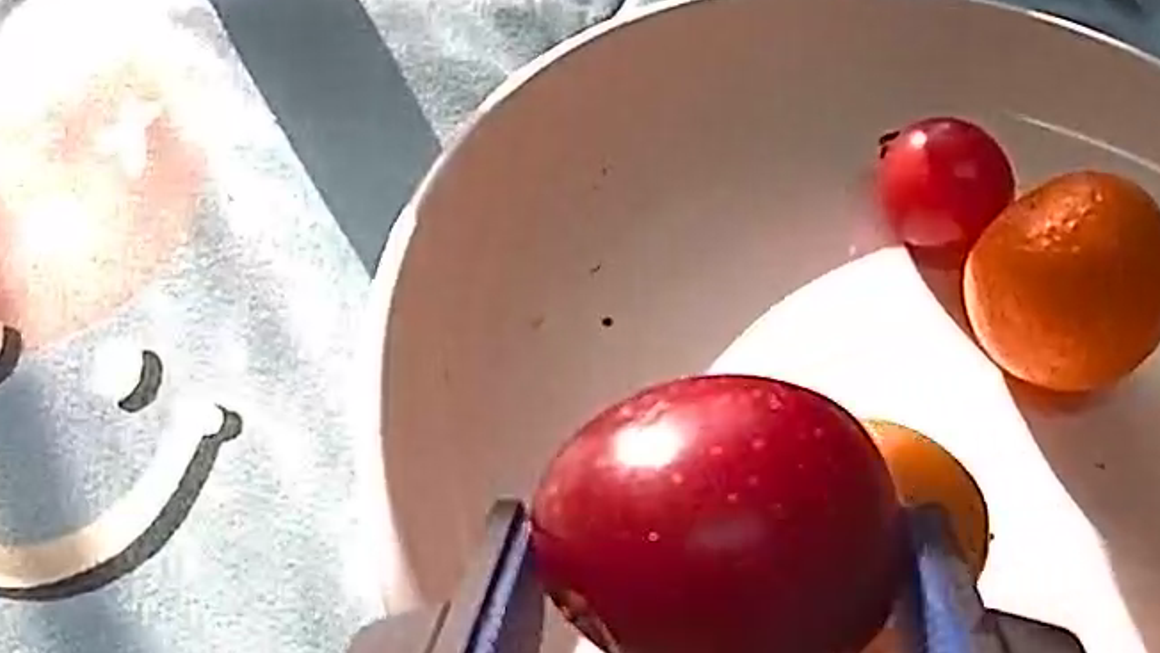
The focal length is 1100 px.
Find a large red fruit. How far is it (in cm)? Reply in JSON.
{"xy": [717, 529], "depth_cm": 10.1}
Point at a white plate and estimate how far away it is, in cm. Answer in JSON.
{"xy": [659, 207], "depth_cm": 23.7}
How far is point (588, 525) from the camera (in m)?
0.104
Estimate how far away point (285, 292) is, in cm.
20.9
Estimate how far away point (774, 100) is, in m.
0.260
